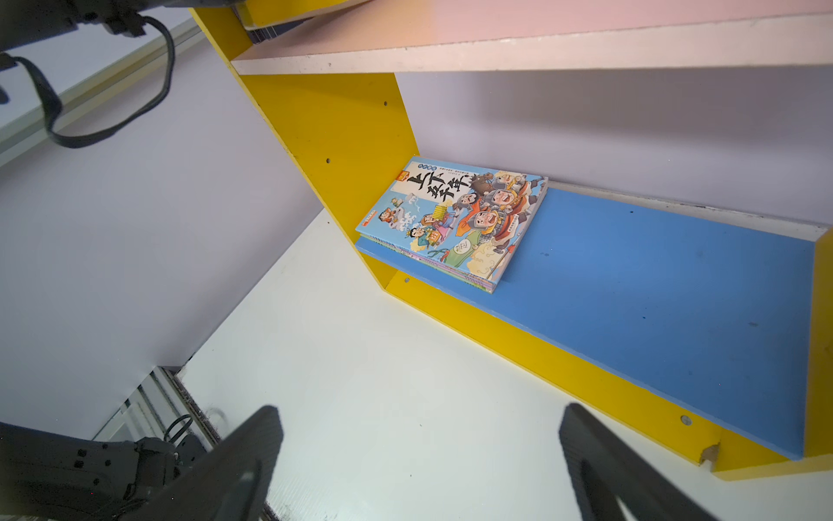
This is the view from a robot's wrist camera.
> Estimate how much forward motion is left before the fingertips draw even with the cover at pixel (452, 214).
About 33.5 centimetres.
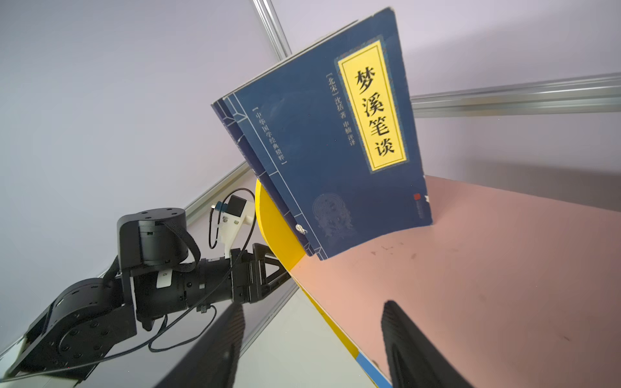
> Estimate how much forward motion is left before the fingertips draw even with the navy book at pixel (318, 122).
About 12.0 centimetres.
